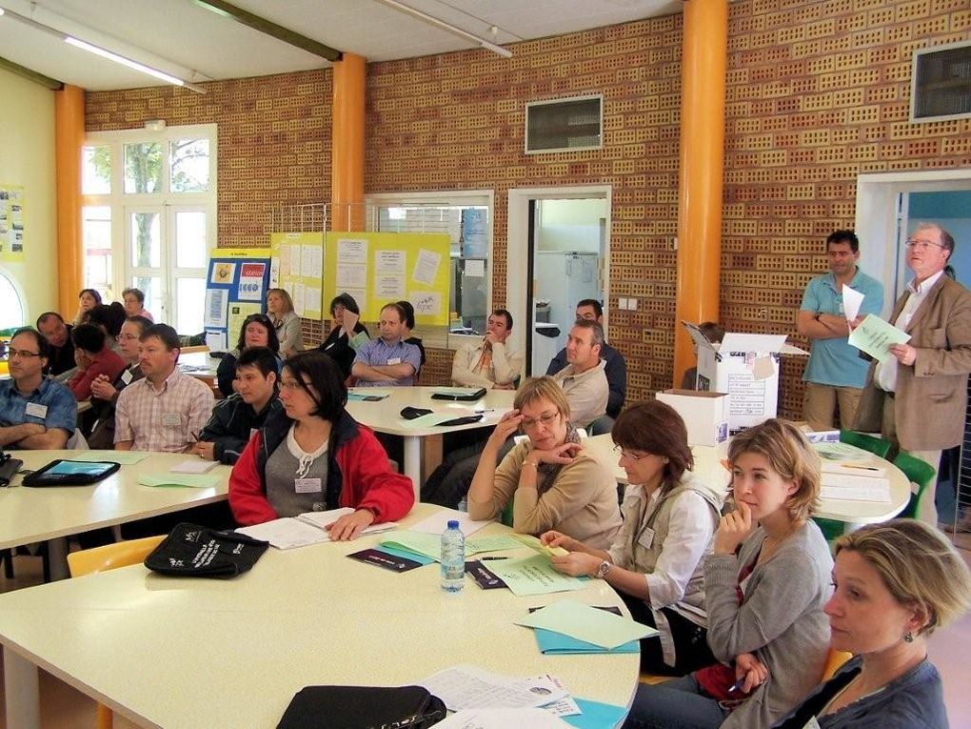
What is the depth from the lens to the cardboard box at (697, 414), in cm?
415.6
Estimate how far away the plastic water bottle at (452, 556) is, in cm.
237.3
